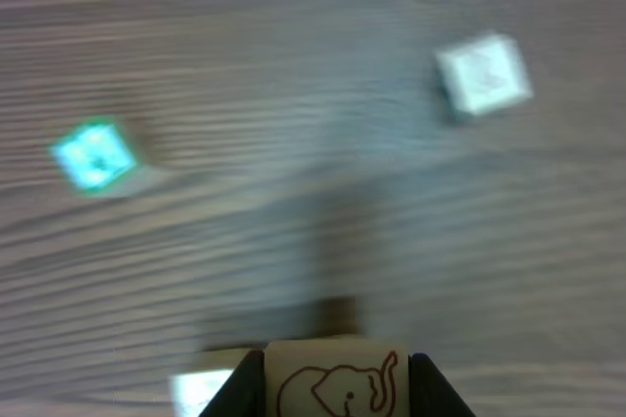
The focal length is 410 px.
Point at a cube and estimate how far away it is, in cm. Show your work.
Position in the image: (483, 69)
Endpoints: (472, 41), (495, 110)
Size in pixels = sqrt((495 - 472)^2 + (110 - 41)^2) = 73 px
Physical size: about 3.3 cm
Distance from the camera = focal length * physical size / size in pixels = 410 * 3.3 / 73 = 18.5 cm
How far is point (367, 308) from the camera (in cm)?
22.4
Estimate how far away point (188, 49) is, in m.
0.21
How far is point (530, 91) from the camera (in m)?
0.21
